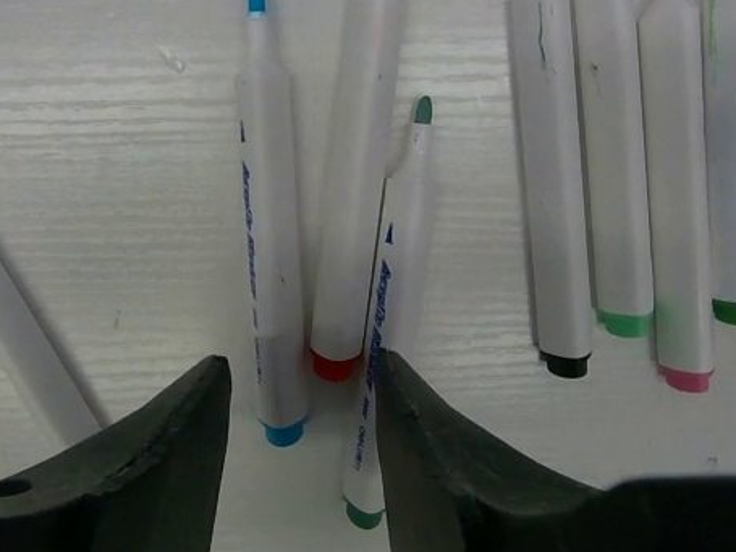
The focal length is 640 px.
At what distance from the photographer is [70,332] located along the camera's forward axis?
0.16 m

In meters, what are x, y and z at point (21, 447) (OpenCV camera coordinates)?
(-0.095, 0.047, 0.167)

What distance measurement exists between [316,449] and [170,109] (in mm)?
95

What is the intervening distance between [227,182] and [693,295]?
0.384 feet

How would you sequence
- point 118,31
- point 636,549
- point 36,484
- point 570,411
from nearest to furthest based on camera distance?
point 636,549, point 36,484, point 118,31, point 570,411

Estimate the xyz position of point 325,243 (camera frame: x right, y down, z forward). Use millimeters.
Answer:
(-10, -8, 156)

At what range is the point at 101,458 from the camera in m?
0.08

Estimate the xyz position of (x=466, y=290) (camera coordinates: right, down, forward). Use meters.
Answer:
(0.025, 0.004, 0.165)

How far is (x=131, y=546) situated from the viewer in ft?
0.23

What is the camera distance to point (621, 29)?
0.15 metres

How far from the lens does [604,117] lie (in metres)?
0.15

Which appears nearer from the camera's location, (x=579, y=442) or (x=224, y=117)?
(x=224, y=117)

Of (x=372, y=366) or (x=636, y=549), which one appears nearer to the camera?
(x=636, y=549)

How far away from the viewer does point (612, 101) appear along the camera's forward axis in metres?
0.15

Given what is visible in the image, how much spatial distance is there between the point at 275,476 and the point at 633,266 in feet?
0.35

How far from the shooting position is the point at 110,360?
0.536 feet

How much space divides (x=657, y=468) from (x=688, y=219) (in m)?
0.07

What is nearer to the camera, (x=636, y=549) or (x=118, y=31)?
(x=636, y=549)

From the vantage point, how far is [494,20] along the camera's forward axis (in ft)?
0.49

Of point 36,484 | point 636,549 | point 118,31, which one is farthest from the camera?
point 118,31

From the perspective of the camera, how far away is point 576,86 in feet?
0.50

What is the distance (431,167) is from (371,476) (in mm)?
81

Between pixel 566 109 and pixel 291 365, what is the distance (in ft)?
0.29
